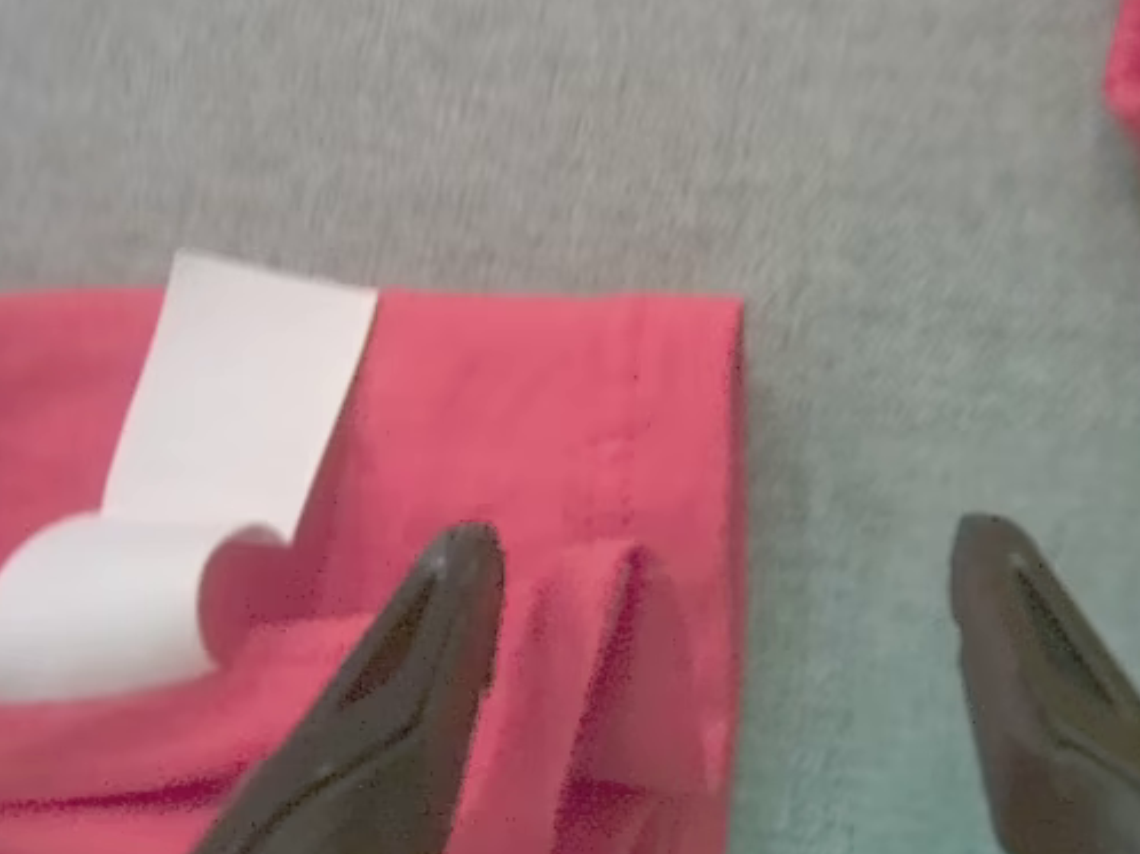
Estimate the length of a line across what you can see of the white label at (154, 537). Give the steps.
Physical size: about 5.6 cm
Opposite edges: (61, 701), (303, 277)
Apparent size = sqrt((303 - 61)^2 + (701 - 277)^2) = 488 px
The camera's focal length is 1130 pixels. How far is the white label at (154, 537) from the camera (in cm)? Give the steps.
Distance from the camera = focal length * physical size / apparent size = 1130 * 5.6 / 488 = 13.0 cm
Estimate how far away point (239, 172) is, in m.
0.168
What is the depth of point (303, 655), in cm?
12.0
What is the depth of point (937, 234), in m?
0.160
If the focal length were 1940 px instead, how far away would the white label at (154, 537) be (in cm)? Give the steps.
Distance from the camera = focal length * physical size / apparent size = 1940 * 5.6 / 488 = 22.3 cm
